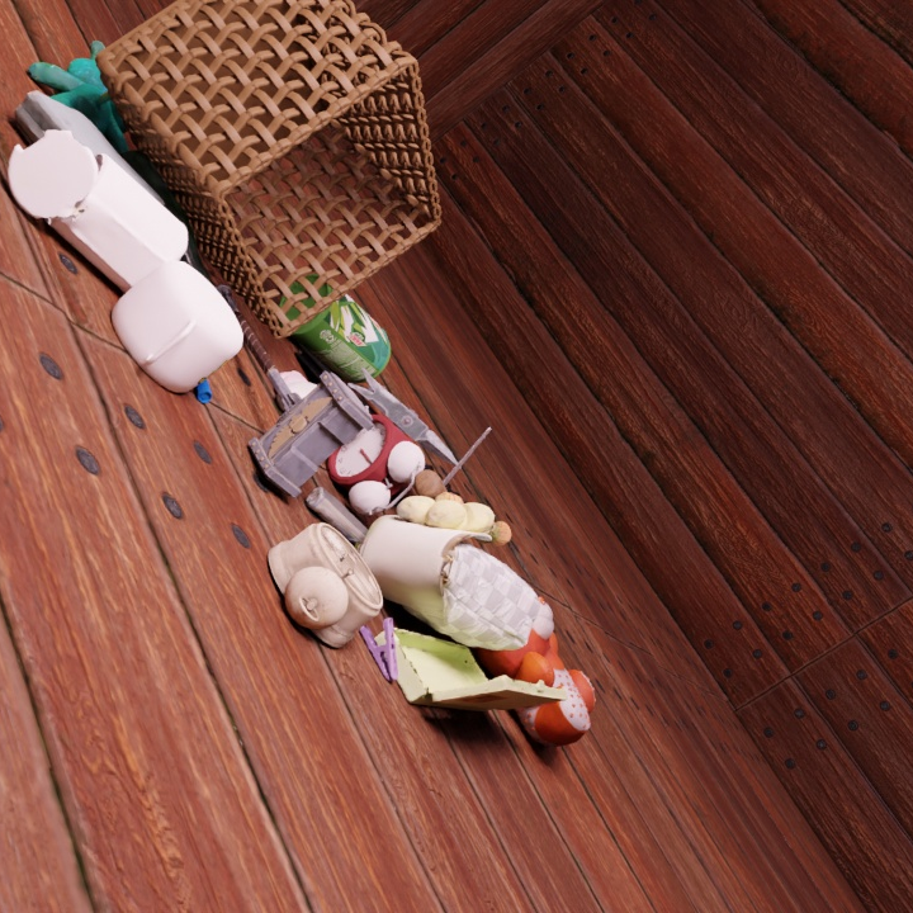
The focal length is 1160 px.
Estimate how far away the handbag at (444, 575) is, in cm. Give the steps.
Edges: (373, 521), (548, 635)
Actual size: about 19.2 cm
Apparent size = sqrt((548 - 373)^2 + (635 - 521)^2) = 209 px
Depth = focal length * actual size / apparent size = 1160 * 19.2 / 209 = 106.6 cm
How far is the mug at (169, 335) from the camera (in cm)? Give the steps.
Edges: (140, 279), (213, 372)
Actual size: about 9.5 cm
Apparent size = sqrt((213 - 140)^2 + (372 - 279)^2) = 118 px
Depth = focal length * actual size / apparent size = 1160 * 9.5 / 118 = 93.4 cm
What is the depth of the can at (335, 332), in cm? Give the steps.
Edges: (316, 314), (379, 377)
Actual size: about 10.8 cm
Apparent size = sqrt((379 - 316)^2 + (377 - 314)^2) = 89 px
Depth = focal length * actual size / apparent size = 1160 * 10.8 / 89 = 140.8 cm
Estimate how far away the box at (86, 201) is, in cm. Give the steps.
Edges: (18, 146), (164, 265)
Actual size: about 15.2 cm
Apparent size = sqrt((164 - 18)^2 + (265 - 146)^2) = 188 px
Depth = focal length * actual size / apparent size = 1160 * 15.2 / 188 = 93.8 cm
